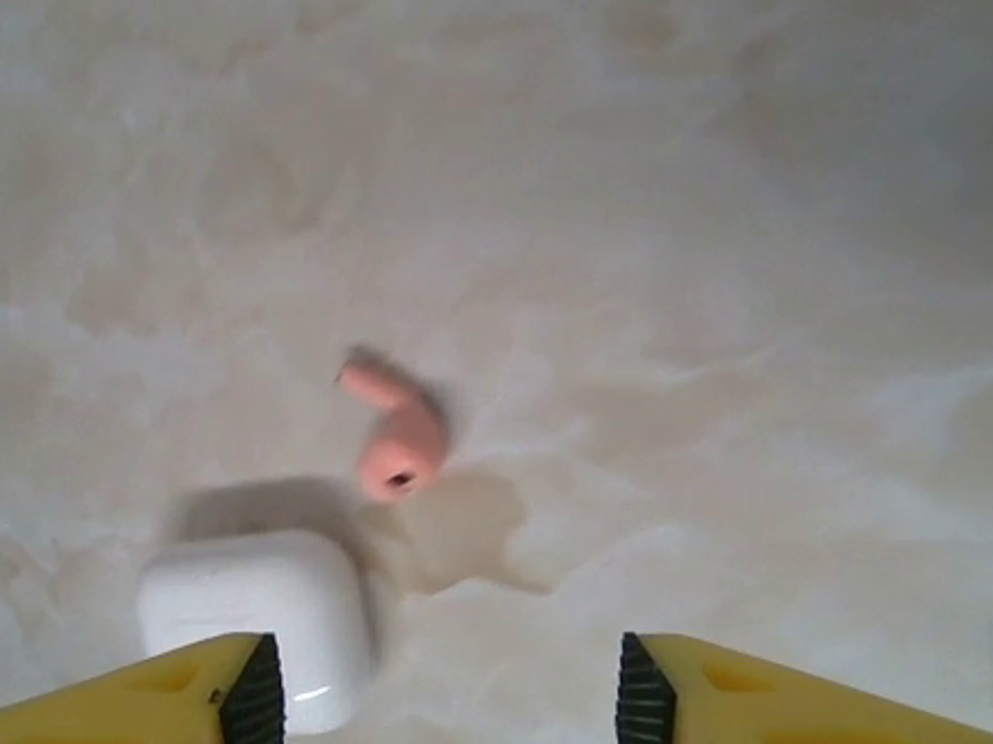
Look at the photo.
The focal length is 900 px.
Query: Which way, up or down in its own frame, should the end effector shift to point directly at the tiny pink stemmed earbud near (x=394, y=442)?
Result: down
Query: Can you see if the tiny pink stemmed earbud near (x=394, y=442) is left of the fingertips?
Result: yes
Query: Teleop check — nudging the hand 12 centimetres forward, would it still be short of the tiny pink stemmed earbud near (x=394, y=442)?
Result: no
